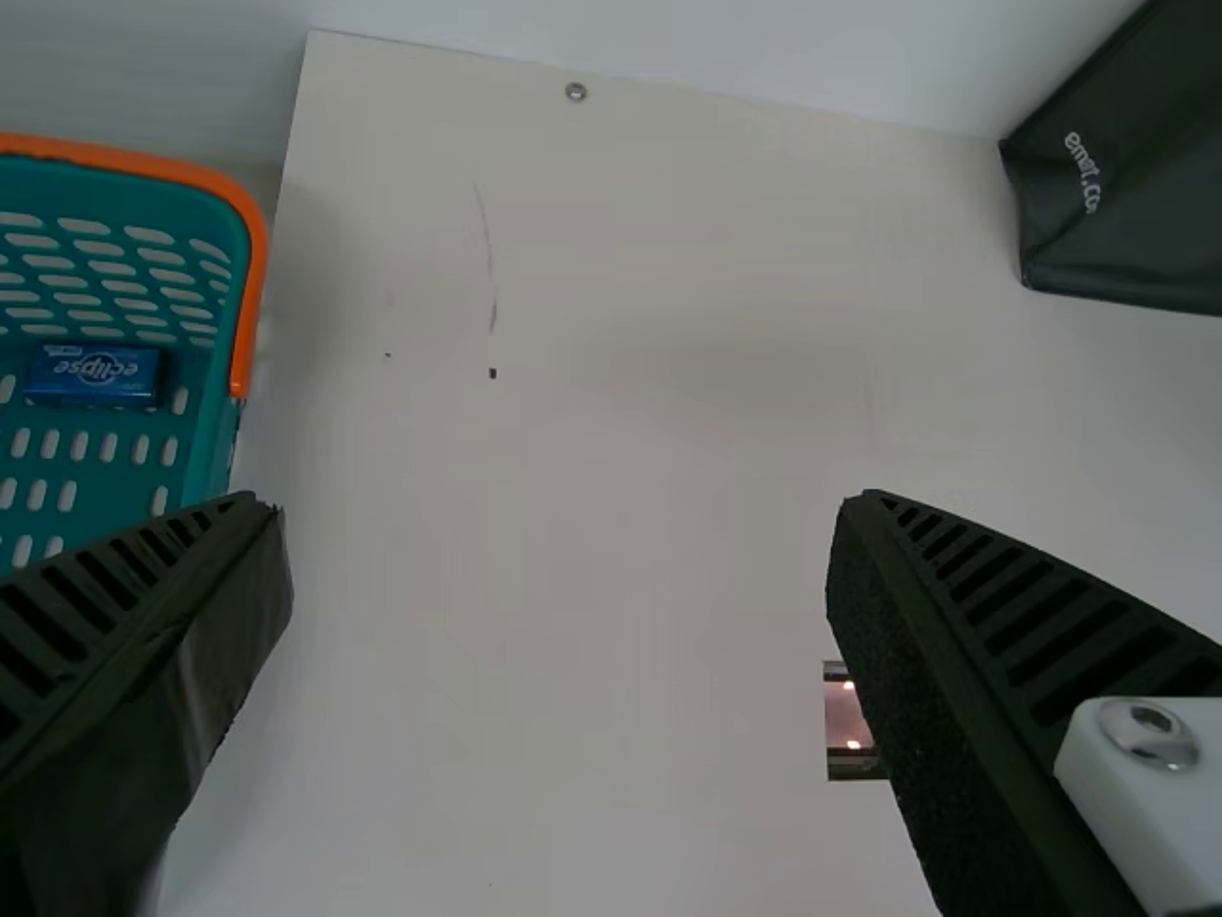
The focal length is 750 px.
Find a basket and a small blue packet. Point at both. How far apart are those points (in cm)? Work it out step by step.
Basket: at (214, 211), depth ≈ 37.0 cm
Small blue packet: at (90, 377), depth ≈ 49.2 cm
Offset across the image ≈ 16.5 cm
Depth offset = 49.2 − 37.0 = 12.2 cm
Straight-line distance = √(offset across the image² + depth offset²) = √(16.5² + 12.2²) = 20.5 cm
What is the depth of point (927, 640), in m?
0.083
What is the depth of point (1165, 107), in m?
0.413
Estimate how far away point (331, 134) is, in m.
0.445
